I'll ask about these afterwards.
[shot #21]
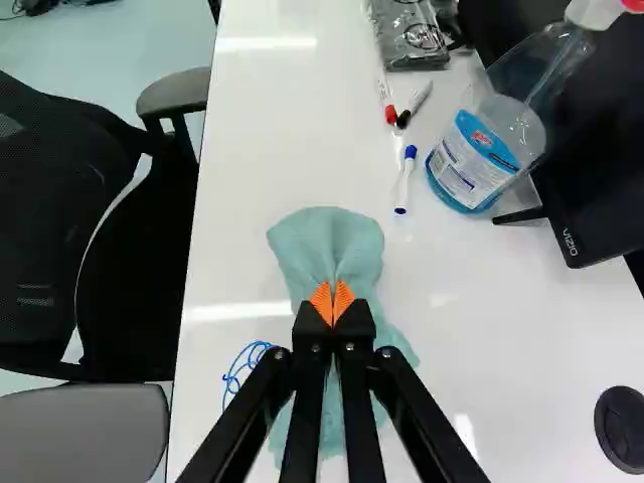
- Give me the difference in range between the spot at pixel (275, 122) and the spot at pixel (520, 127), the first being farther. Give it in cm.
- About 17.4 cm.
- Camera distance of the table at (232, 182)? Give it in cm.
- Depth: 36.1 cm.
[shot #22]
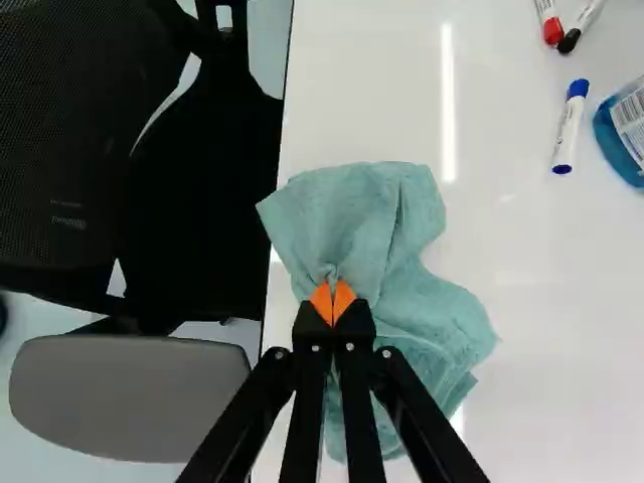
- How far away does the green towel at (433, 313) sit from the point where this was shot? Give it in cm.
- 19.3 cm from the camera.
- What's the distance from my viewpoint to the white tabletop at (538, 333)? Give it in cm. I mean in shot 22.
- The white tabletop at (538, 333) sits about 22.1 cm away.
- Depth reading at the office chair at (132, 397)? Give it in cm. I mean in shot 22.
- About 20.1 cm.
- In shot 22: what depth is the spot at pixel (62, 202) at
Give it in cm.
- 30.4 cm or so.
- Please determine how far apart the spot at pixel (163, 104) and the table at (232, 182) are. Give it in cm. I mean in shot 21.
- Around 30.0 cm.
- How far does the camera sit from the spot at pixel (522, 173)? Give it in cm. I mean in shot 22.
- 25.0 cm or so.
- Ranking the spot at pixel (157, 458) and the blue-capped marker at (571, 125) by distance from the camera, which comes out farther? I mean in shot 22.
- Probably the blue-capped marker at (571, 125).
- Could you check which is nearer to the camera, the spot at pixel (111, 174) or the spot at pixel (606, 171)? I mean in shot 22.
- The spot at pixel (606, 171) is closer.
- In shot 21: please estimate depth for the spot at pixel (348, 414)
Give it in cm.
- Roughly 9.6 cm from the viewpoint.
